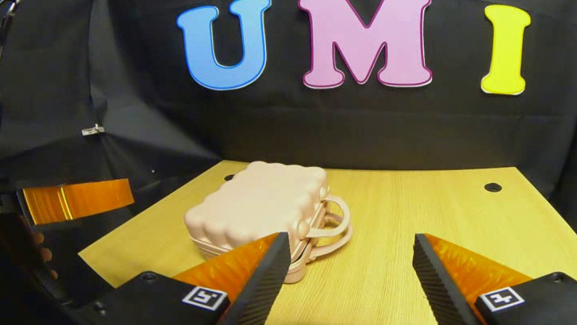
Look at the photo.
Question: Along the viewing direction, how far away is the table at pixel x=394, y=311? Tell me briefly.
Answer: Looks like 13.6 inches.

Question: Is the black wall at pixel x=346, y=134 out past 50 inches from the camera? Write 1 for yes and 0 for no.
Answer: 0

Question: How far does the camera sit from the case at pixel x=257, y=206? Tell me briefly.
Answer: Roughly 18.1 inches from the viewpoint.

